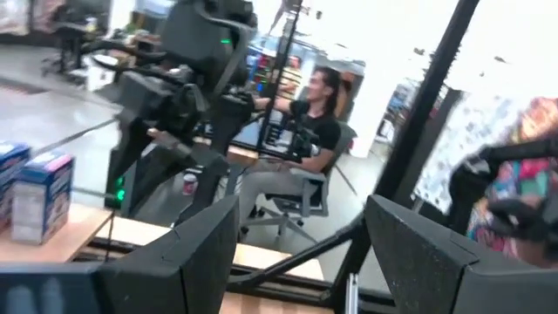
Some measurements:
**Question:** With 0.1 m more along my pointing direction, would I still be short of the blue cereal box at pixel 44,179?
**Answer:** yes

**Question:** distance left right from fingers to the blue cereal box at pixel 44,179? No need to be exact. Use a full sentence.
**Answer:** I need to move sideways to line up with the blue cereal box at pixel 44,179, and the move is 0.34 m left.

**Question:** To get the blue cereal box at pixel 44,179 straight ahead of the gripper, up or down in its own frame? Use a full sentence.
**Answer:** For pointing at the blue cereal box at pixel 44,179, the required vertical shift in the gripper's own frame is down.

